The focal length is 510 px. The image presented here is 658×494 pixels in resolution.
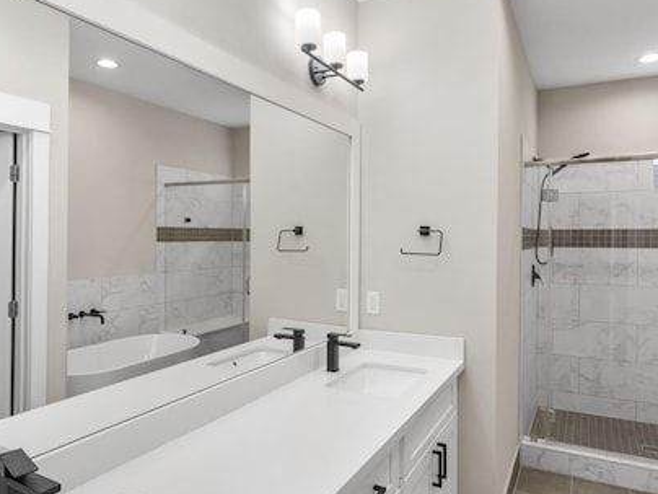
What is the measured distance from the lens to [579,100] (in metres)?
4.06

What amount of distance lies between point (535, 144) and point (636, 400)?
6.60ft

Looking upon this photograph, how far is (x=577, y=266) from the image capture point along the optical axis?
380 centimetres

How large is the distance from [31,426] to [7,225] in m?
0.44

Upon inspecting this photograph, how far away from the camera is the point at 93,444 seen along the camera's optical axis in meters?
1.18

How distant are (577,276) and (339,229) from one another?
89.9 inches

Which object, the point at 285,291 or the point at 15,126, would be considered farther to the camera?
the point at 285,291

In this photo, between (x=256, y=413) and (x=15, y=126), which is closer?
(x=15, y=126)

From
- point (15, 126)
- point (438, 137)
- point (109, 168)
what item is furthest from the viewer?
point (438, 137)

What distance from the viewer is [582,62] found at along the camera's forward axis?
3.54 m

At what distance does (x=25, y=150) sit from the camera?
1078mm

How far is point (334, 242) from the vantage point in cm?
240

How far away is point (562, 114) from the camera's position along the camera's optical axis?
4.12 m

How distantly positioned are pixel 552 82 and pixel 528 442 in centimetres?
268

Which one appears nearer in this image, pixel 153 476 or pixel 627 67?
pixel 153 476

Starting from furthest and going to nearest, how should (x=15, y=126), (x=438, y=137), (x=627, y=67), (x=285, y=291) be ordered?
(x=627, y=67)
(x=438, y=137)
(x=285, y=291)
(x=15, y=126)

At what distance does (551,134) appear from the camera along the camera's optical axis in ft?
13.6

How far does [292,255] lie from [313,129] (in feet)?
1.87

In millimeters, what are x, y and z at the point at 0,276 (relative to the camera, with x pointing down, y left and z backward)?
(62, 687, -1044)

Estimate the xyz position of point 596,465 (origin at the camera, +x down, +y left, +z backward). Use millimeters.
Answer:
(1276, -1562, -2978)

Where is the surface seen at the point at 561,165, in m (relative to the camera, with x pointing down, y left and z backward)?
(-0.55, -1.56, -3.43)

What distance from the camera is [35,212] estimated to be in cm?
110

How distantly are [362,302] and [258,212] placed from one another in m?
0.95
